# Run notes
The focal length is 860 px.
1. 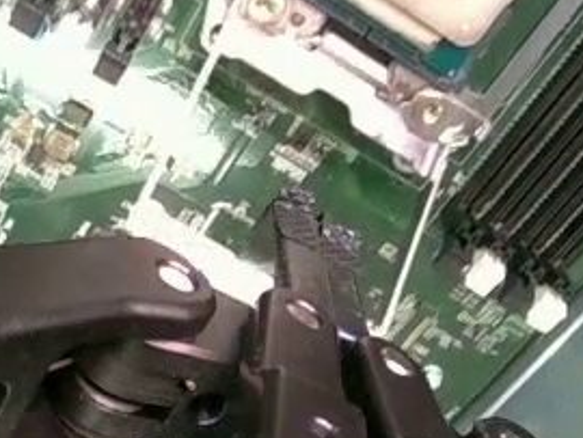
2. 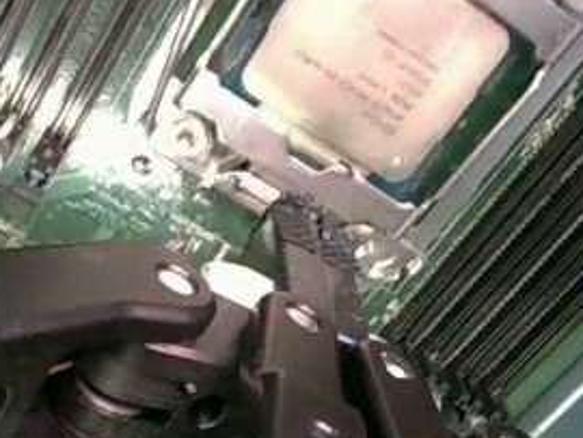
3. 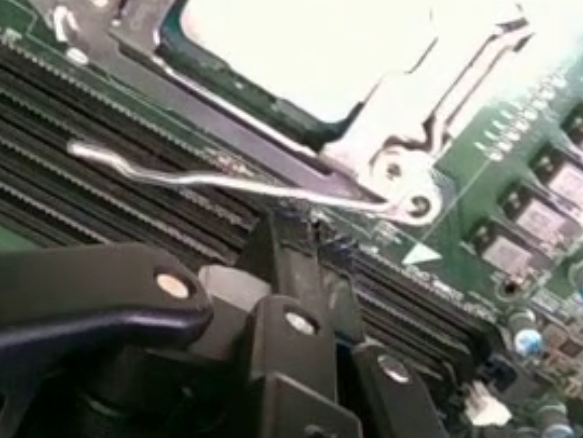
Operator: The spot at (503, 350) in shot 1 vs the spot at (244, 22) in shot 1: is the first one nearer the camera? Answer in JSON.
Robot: {"estimate": false}
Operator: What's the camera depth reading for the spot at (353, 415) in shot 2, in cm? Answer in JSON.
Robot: {"estimate_cm": 10.0}
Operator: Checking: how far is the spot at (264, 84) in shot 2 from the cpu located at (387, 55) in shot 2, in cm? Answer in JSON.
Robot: {"estimate_cm": 2.5}
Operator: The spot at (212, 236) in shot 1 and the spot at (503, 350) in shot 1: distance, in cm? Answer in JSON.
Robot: {"estimate_cm": 9.0}
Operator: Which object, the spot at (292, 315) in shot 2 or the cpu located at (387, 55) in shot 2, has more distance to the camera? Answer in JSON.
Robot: {"estimate": "cpu located at (387, 55) in shot 2"}
